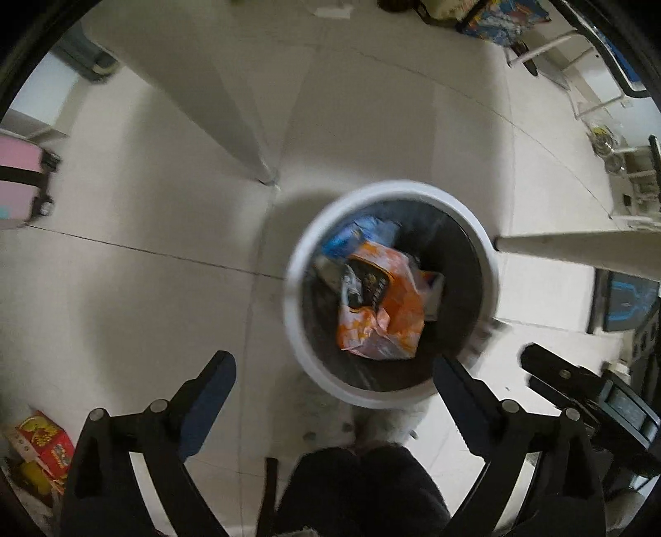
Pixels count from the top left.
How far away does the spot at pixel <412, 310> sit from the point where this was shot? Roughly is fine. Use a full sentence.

The spot at pixel <412, 310> has a depth from the camera of 0.28 m.

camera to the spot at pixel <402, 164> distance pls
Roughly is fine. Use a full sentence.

The estimated depth of the spot at pixel <402, 164> from the camera is 0.49 m.

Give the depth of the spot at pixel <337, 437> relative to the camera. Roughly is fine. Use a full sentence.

The distance between the lens and the spot at pixel <337, 437> is 0.46 m.

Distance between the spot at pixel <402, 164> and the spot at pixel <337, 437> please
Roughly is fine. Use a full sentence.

The distance from the spot at pixel <402, 164> to the spot at pixel <337, 437> is 0.59 m.

